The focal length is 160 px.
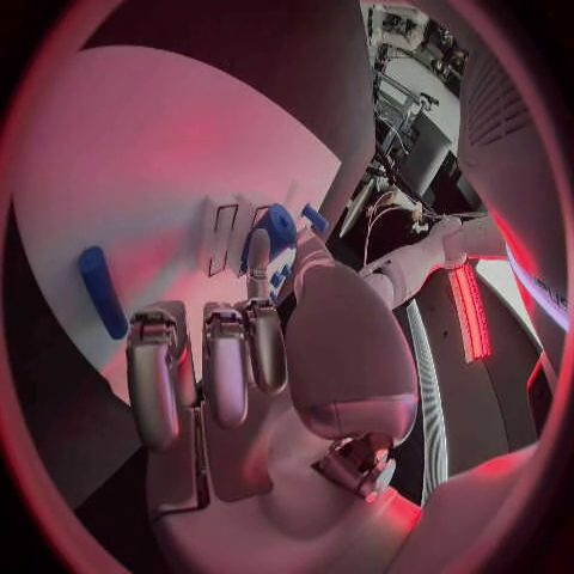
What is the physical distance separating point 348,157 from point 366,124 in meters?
0.083

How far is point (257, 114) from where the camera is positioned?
8.7 cm

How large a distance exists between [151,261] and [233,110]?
9.3cm

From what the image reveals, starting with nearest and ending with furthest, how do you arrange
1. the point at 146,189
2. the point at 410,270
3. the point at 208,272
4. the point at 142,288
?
1. the point at 146,189
2. the point at 142,288
3. the point at 208,272
4. the point at 410,270

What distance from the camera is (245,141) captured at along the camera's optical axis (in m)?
0.095

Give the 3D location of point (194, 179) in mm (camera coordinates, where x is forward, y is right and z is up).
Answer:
(82, -54, 53)

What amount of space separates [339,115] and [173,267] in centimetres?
24.5

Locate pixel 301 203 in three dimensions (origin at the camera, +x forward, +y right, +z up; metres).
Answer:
(0.232, 0.029, 0.102)

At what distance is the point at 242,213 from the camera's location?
0.119 meters

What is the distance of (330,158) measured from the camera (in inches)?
8.77

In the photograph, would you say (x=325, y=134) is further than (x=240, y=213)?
Yes

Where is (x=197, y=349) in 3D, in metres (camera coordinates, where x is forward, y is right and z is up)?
(0.213, -0.126, -0.075)

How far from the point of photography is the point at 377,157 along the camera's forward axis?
637 millimetres

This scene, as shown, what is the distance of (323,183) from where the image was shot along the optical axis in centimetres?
25.8

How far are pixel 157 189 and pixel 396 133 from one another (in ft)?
5.289

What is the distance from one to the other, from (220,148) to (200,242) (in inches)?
2.32

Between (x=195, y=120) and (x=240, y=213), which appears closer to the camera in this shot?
(x=195, y=120)

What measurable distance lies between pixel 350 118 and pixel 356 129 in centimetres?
6.2

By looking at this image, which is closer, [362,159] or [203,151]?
[203,151]

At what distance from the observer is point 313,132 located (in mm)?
149

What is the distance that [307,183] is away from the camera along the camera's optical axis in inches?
8.27

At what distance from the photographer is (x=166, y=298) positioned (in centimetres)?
11.4

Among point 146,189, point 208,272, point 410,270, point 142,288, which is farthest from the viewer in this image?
point 410,270
